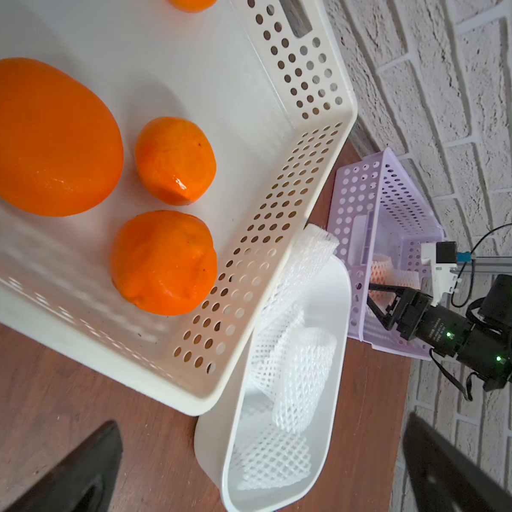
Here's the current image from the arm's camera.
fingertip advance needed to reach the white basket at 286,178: 255 mm
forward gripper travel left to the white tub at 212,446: 91 mm
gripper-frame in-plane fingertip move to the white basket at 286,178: right 24 mm, then up 25 mm
